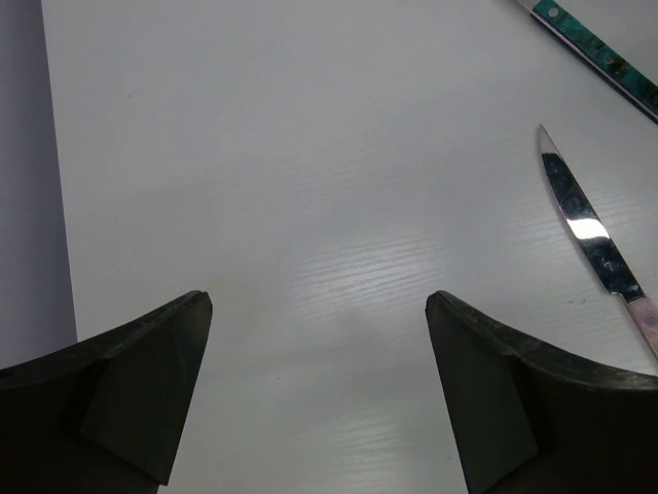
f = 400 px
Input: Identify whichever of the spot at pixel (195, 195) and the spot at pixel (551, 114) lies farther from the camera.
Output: spot at pixel (195, 195)
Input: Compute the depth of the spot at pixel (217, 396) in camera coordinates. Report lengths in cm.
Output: 28.6
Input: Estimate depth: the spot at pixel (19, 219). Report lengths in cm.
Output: 32.9
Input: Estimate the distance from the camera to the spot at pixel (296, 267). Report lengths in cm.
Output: 28.4
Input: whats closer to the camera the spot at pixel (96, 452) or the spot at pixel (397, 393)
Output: spot at pixel (96, 452)
